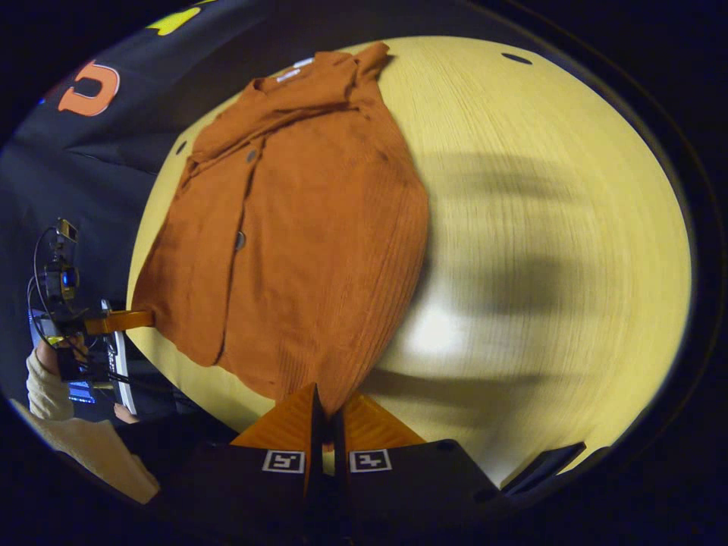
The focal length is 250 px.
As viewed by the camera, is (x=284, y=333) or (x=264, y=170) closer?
(x=284, y=333)

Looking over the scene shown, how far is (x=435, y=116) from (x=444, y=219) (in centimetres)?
13.2

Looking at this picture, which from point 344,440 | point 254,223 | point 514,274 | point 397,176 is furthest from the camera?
point 254,223

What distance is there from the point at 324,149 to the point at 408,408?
26.7cm

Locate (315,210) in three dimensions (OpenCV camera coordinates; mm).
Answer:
(-40, -61, 200)

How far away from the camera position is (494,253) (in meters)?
0.156

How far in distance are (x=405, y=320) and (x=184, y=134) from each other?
0.882 metres

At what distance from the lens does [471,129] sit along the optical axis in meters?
0.173

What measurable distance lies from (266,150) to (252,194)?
7.5 centimetres

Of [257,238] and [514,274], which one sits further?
[257,238]

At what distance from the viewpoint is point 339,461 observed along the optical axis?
0.063 meters

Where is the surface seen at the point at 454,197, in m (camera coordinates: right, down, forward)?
(0.072, -0.066, 0.173)

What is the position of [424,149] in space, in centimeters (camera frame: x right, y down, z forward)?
(5.8, -12.5, 18.8)

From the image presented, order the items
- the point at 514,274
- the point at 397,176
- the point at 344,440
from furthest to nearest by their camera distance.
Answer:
the point at 397,176, the point at 514,274, the point at 344,440

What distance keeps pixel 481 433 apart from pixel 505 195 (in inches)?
7.96

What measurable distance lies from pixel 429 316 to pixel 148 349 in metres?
0.523

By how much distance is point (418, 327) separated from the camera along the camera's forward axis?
0.544ft

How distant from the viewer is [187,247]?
28.2 cm

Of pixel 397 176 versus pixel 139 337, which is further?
pixel 139 337

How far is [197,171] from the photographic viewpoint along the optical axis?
0.325 meters

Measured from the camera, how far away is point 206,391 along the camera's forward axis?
22.1 centimetres

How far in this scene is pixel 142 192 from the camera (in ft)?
2.017

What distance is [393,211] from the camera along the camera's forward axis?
157 mm
